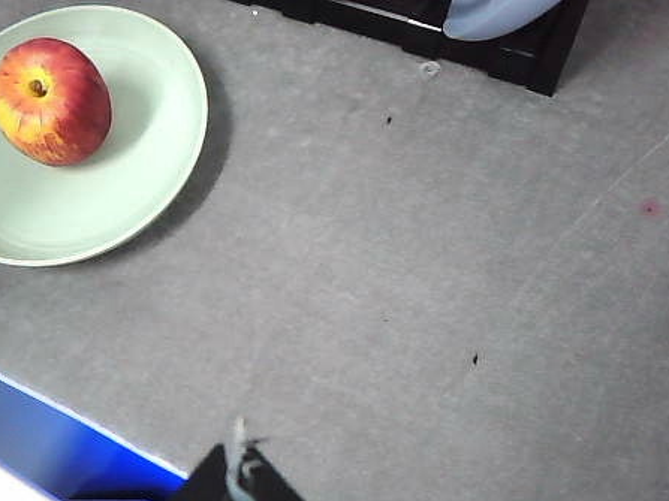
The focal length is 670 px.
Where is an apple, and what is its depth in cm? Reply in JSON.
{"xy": [50, 100], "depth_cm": 40.3}
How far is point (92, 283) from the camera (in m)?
0.432
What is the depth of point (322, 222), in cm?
41.9
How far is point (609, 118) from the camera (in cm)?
40.8
